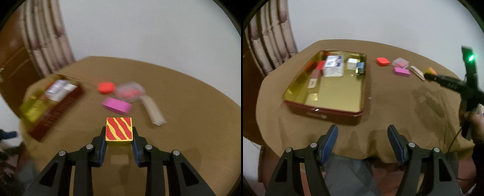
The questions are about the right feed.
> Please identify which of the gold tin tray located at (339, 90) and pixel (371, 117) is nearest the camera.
pixel (371, 117)
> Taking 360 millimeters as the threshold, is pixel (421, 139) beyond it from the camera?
no
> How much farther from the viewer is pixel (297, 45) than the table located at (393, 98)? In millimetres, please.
365 millimeters
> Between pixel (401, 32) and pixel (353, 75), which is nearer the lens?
pixel (353, 75)
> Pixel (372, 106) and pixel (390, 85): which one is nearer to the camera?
pixel (372, 106)
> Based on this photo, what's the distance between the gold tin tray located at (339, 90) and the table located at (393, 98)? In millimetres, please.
154 millimeters
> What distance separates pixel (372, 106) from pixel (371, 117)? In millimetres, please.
31 millimeters
